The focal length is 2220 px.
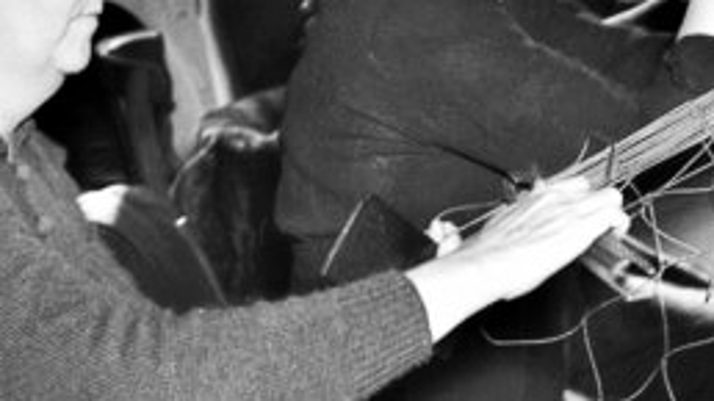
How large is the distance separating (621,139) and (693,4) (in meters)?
0.18

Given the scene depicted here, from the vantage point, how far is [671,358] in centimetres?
265

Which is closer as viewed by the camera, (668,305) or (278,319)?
(278,319)

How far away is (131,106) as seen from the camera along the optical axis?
4.28m

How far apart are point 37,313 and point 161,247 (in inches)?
58.6

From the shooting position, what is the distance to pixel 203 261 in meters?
3.21

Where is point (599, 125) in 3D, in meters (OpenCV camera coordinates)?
(0.22, -0.07, 2.01)

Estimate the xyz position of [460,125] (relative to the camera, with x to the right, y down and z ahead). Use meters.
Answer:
(0.10, -0.07, 2.07)

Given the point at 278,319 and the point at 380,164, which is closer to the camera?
the point at 278,319

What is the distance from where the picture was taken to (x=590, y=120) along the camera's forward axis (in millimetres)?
2014

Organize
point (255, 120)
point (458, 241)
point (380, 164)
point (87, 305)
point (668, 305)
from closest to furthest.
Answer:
1. point (87, 305)
2. point (458, 241)
3. point (380, 164)
4. point (668, 305)
5. point (255, 120)

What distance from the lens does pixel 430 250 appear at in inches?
80.1

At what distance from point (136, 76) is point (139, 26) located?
317 mm

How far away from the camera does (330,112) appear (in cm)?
213

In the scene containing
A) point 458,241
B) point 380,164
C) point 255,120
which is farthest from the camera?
point 255,120

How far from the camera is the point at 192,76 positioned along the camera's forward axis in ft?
15.5

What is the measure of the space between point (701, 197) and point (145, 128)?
1.52 m

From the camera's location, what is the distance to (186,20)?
15.5 feet

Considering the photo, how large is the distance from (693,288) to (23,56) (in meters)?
1.46

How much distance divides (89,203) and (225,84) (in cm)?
191

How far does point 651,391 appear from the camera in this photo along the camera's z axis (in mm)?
2615

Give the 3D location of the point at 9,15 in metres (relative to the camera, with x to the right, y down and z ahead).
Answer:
(-0.25, -0.13, 1.61)

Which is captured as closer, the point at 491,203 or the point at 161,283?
the point at 491,203
